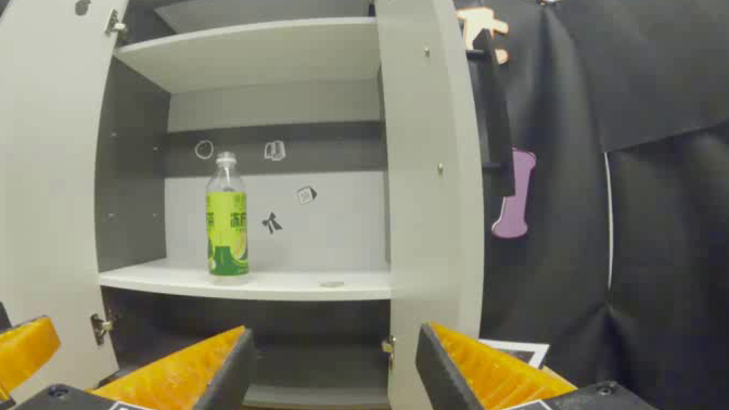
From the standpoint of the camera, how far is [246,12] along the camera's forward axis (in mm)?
636

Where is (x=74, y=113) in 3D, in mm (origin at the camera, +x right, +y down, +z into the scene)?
(-444, -160, 382)

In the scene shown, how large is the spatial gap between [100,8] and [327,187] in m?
0.613

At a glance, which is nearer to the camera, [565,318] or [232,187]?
[232,187]

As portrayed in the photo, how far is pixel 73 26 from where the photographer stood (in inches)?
12.74

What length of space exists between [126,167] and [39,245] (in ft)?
0.923

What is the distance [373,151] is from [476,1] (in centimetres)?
87.6

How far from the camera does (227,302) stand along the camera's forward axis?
0.803 meters

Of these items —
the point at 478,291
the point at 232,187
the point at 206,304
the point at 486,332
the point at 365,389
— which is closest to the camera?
the point at 478,291

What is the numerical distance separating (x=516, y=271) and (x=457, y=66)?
0.923 m

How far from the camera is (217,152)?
72.6cm

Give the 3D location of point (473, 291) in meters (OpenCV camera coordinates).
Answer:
(0.065, 0.058, 0.194)

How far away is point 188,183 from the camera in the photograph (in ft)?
2.376

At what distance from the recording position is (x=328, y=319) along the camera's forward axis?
81.8cm

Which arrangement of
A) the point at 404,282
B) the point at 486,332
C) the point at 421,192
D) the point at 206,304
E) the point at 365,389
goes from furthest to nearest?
1. the point at 486,332
2. the point at 206,304
3. the point at 365,389
4. the point at 404,282
5. the point at 421,192

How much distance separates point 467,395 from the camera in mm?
90

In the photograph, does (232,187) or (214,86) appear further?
(214,86)

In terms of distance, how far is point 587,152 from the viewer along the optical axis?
92.5 cm

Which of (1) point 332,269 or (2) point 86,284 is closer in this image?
(2) point 86,284

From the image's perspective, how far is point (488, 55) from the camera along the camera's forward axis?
232 millimetres

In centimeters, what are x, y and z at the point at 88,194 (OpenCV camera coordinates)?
(-45.0, -1.6, 44.0)

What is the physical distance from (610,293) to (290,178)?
1.050 metres

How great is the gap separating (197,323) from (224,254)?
463mm
